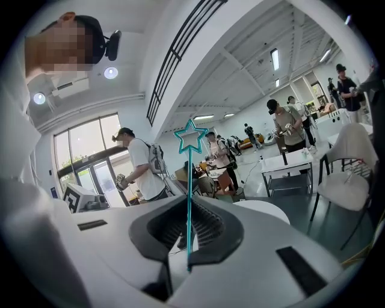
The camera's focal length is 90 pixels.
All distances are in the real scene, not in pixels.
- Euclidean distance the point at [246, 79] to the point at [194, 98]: 2.03 m
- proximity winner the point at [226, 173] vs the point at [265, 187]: The point at [265, 187]
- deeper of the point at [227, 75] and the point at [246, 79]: The point at [246, 79]
